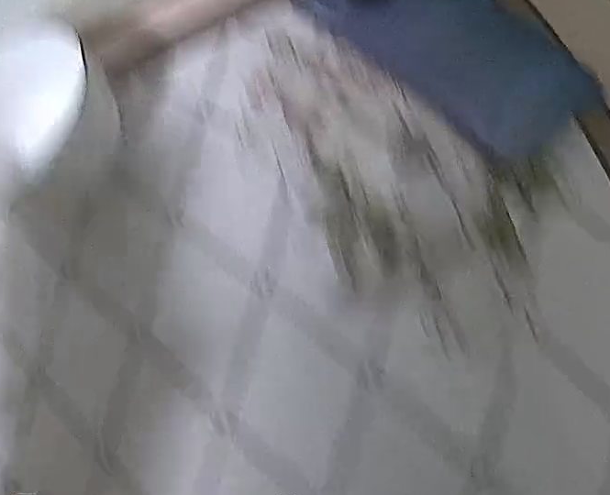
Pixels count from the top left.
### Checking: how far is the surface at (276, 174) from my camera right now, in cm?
26.5 centimeters.

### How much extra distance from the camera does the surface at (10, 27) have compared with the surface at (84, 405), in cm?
6.3 centimeters.

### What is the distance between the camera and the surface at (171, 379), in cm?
24.6 centimeters.

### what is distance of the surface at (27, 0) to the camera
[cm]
30.8 centimeters.

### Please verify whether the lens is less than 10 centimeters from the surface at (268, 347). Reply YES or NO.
NO.

